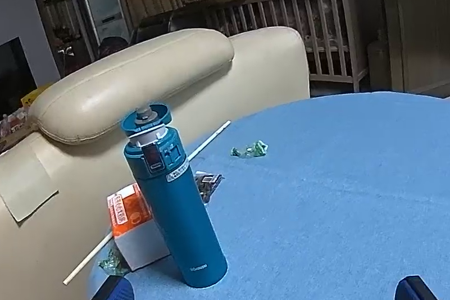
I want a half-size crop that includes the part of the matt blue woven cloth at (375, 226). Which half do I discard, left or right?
left

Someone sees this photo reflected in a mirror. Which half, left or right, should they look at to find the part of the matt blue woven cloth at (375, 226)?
left

